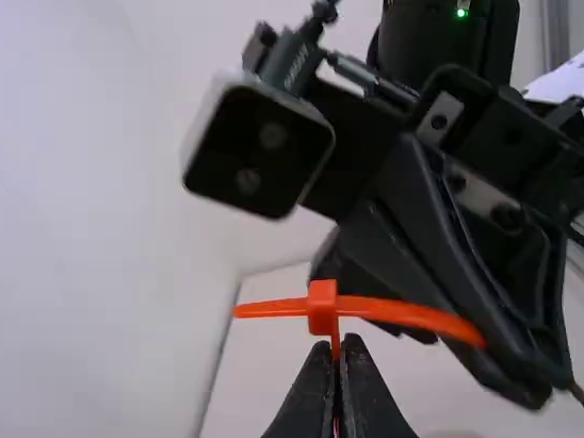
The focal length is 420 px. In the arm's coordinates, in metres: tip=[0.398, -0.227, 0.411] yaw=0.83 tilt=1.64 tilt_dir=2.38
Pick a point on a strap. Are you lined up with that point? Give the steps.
Strap: at (412, 318)
Where the gripper would land if lowered straight down: (338, 359)
Offset right in the image ≈ 0.019 m
Offset up in the image ≈ 0.000 m
Image right, in the arm's axes = (cos(yaw), sin(yaw)) = (cos(0.83), sin(0.83)) = (0.675, 0.738)
Image up, in the arm's axes = (-sin(yaw), cos(yaw)) = (-0.738, 0.675)
Move = offset right × image right + offset up × image up = 0.019 × (0.675, 0.738) + 0.000 × (-0.738, 0.675) = (0.013, 0.014) m
Target = tip + move = (0.398, -0.227) + (0.013, 0.014) = (0.411, -0.213) m
Distance to move = √(0.013² + 0.014²) = 0.019 m
Lined up (within 0.02 m)? 0.019 < 0.02, so yes
